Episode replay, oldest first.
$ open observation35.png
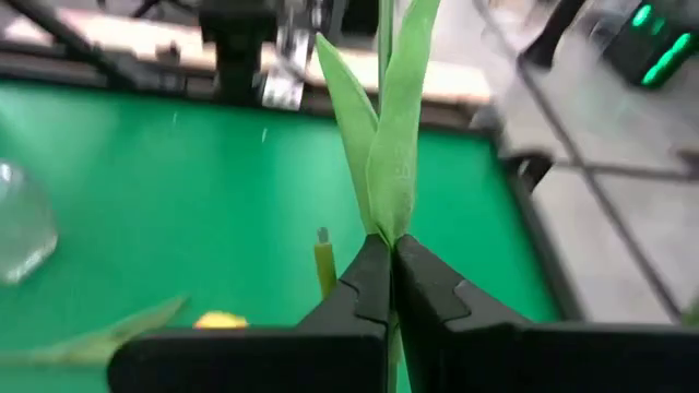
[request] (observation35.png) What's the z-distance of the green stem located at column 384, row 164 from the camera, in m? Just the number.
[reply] 0.107
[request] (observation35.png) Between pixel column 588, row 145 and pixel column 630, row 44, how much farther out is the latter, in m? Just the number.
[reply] 0.606
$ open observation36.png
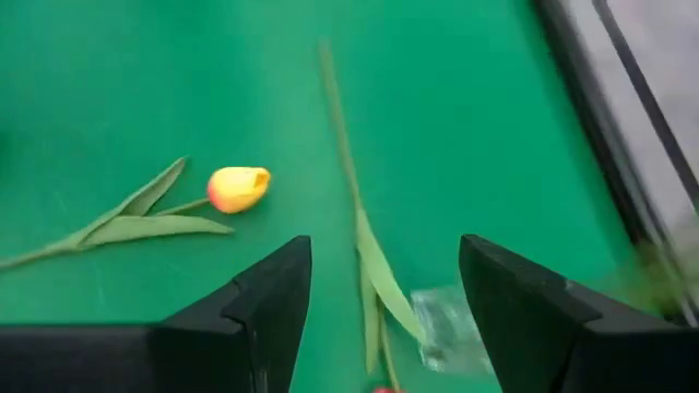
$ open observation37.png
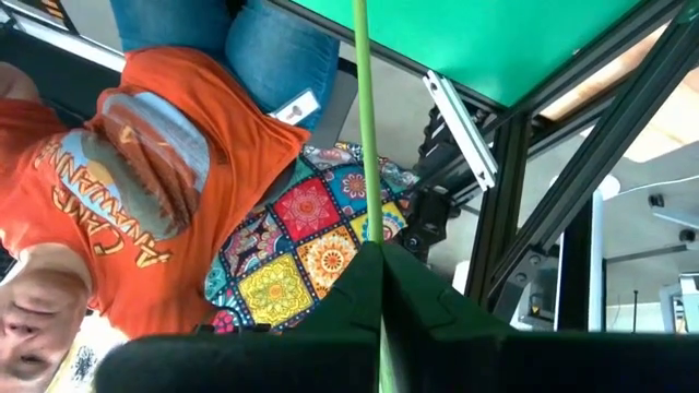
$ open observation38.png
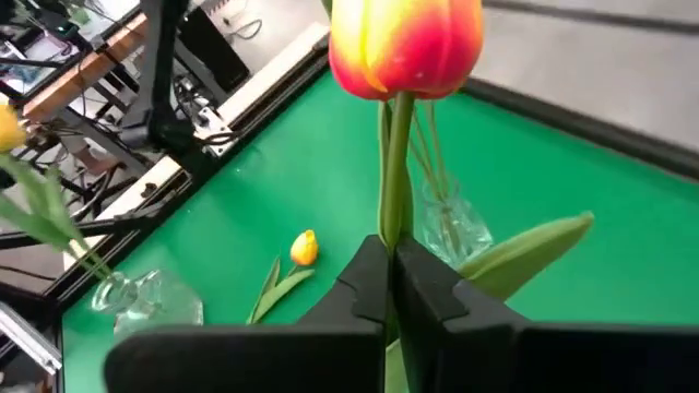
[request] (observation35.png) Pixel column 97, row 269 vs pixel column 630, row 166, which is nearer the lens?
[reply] pixel column 97, row 269
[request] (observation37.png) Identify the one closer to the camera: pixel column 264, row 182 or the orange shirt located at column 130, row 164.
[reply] orange shirt located at column 130, row 164
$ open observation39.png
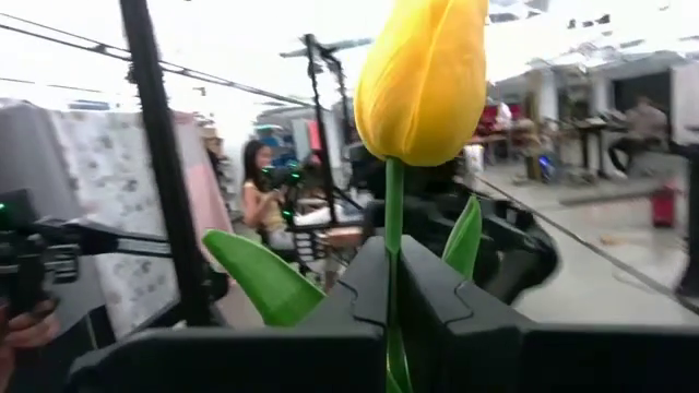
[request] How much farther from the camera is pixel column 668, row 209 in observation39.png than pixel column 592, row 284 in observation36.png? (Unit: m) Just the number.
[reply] 3.640
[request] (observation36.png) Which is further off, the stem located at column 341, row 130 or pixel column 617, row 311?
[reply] stem located at column 341, row 130
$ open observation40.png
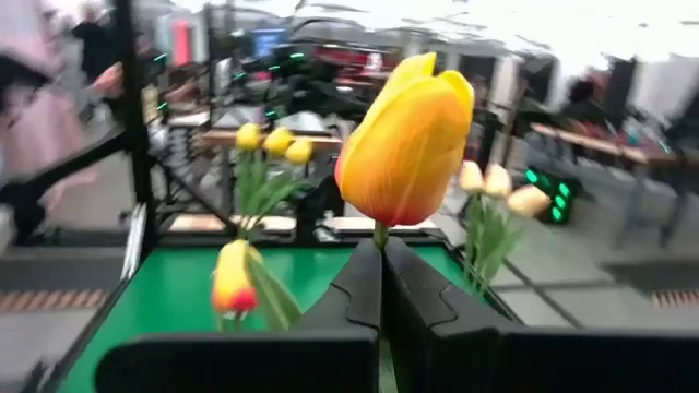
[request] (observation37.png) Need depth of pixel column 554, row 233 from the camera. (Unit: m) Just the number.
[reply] 0.303
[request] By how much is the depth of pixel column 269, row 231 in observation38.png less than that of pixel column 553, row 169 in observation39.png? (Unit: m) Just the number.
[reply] 5.108
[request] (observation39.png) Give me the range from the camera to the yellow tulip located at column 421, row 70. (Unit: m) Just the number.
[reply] 0.086
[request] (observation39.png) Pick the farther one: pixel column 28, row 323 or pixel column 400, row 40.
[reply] pixel column 28, row 323
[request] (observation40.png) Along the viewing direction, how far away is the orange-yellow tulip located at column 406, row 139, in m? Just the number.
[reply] 0.091
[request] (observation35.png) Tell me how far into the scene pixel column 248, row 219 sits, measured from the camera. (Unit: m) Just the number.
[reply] 0.371
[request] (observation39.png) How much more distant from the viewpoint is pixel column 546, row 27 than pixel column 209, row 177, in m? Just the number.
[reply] 1.532
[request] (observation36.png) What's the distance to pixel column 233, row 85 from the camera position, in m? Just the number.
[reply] 0.294
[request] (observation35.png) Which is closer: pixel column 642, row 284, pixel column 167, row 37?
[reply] pixel column 167, row 37
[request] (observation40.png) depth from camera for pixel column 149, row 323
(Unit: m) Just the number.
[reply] 0.623
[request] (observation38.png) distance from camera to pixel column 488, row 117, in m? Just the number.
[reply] 0.488
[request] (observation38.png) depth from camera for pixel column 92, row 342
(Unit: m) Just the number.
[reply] 0.578
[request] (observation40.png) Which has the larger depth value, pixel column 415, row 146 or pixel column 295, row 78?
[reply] pixel column 295, row 78
